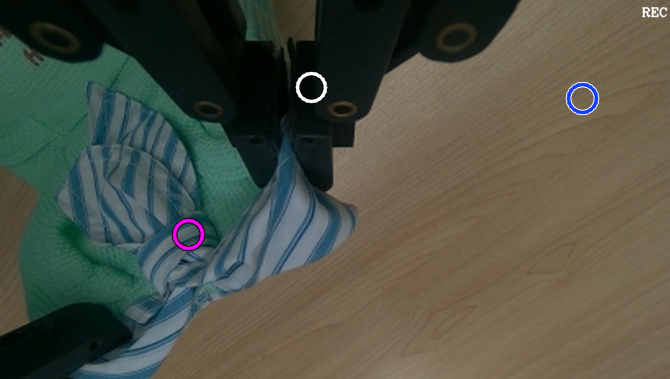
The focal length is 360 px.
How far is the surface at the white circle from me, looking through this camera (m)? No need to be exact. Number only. 0.08
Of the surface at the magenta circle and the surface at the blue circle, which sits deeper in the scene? surface at the blue circle
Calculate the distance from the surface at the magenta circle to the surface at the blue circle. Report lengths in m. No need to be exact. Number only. 0.19
